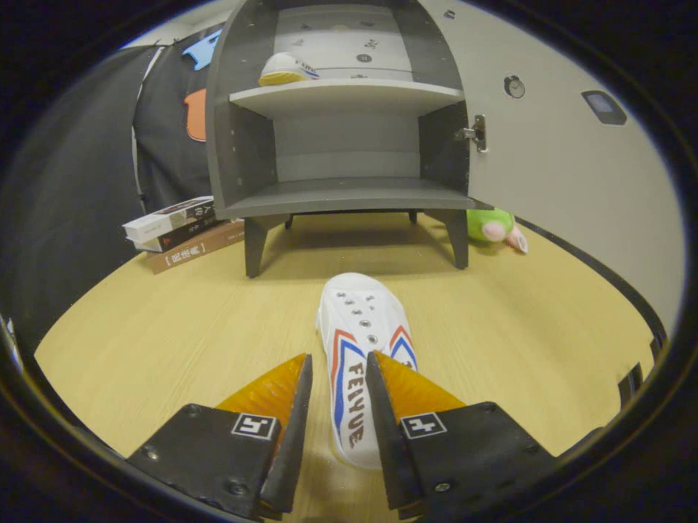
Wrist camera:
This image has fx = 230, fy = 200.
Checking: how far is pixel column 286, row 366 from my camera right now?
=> Somewhere near 0.124 m.
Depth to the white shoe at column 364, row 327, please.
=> Maybe 0.189 m.
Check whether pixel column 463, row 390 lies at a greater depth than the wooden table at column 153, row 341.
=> no
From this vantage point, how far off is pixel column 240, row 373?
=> It's 0.178 m away.
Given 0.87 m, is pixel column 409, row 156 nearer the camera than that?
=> yes
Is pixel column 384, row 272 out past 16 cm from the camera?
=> yes
